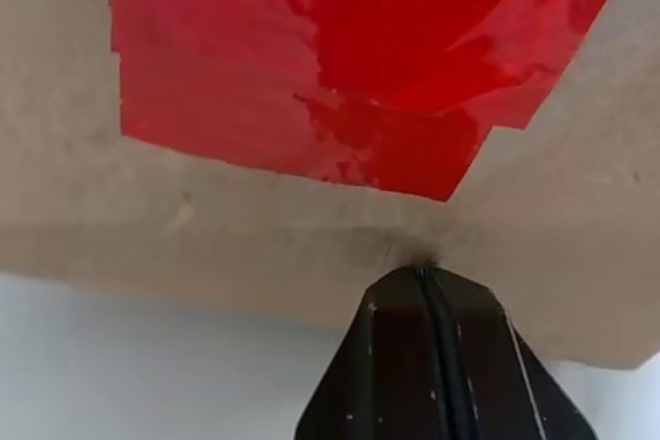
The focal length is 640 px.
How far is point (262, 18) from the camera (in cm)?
5.9
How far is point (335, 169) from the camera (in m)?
0.075
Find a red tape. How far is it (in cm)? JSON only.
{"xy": [374, 5], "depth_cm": 5.7}
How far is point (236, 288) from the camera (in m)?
0.093
